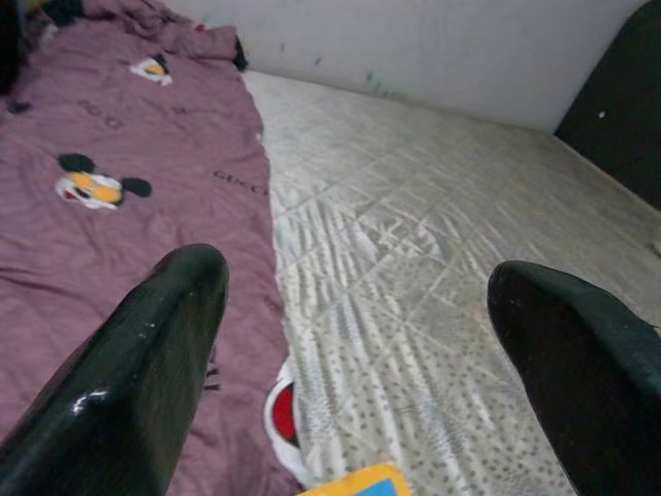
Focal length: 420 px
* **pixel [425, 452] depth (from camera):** 454 mm.
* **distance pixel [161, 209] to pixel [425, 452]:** 474 mm.
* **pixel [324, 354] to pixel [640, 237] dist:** 1050 mm.
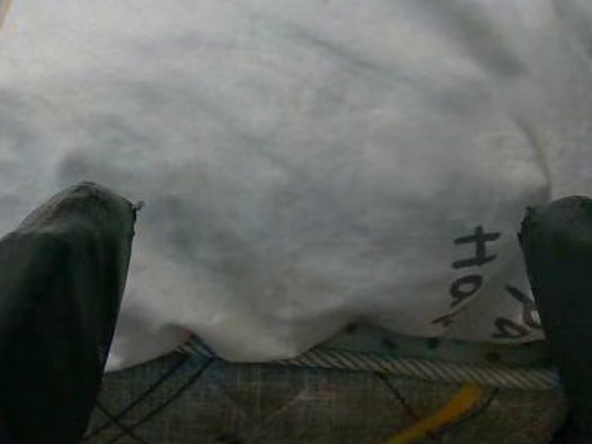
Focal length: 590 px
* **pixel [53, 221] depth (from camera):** 79 mm.
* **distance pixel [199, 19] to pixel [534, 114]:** 129 mm.
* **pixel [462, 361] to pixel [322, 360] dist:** 66 mm.
